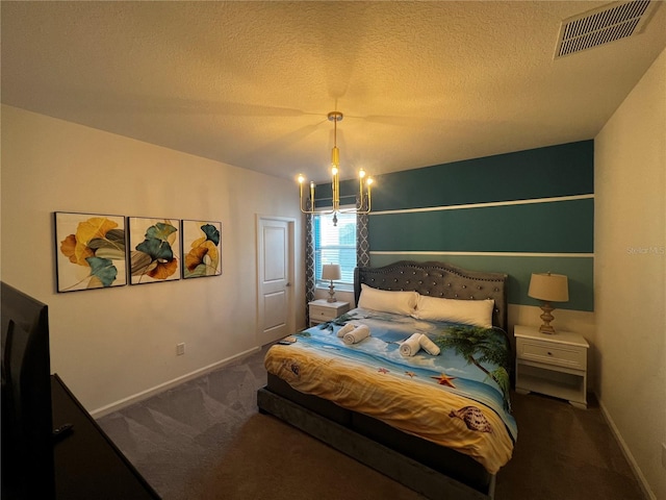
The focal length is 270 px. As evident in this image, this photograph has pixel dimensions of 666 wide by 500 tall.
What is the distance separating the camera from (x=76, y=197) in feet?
7.58

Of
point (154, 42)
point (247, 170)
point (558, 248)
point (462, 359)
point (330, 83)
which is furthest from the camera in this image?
point (247, 170)

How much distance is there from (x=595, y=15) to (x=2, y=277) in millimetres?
3927

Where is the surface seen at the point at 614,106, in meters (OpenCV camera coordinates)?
(2.18, -1.11, 2.08)

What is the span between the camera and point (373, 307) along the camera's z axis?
3.55m

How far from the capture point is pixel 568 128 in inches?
97.8

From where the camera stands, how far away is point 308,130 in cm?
250

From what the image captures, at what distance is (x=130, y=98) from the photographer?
1933 millimetres

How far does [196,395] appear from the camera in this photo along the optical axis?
2773 mm

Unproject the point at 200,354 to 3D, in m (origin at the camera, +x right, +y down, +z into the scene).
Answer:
(-1.59, 1.25, 3.21)

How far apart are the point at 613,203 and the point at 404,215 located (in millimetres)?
2085

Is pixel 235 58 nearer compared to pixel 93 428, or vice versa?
pixel 93 428

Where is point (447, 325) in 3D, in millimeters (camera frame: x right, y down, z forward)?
(1263, 829, 2953)

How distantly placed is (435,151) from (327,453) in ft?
10.2

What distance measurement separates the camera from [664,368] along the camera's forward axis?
5.02 ft

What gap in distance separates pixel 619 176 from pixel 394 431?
2.61m

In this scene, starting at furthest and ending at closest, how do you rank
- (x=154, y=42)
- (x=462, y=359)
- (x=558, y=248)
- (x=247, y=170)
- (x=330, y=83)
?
(x=247, y=170), (x=558, y=248), (x=462, y=359), (x=330, y=83), (x=154, y=42)

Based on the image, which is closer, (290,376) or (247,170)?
(290,376)

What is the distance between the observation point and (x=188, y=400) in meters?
2.68

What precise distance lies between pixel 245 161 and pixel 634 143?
3599 mm

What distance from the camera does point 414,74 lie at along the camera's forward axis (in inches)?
65.9

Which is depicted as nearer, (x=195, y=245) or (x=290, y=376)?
(x=290, y=376)

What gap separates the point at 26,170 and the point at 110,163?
56cm
